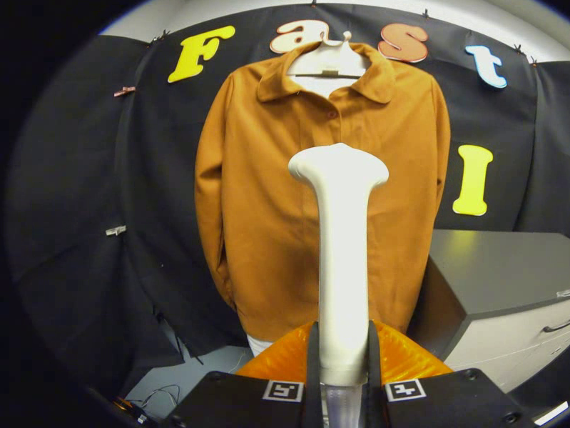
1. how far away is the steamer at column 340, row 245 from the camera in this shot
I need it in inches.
approximately 5.0 in
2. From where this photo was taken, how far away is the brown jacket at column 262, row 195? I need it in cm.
approximately 37.8 cm
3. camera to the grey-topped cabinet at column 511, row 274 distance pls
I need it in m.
approximately 0.225 m
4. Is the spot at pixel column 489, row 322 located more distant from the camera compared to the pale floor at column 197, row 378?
nope
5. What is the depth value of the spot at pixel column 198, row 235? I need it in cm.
approximately 87.6 cm
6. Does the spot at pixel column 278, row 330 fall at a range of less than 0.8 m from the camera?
yep
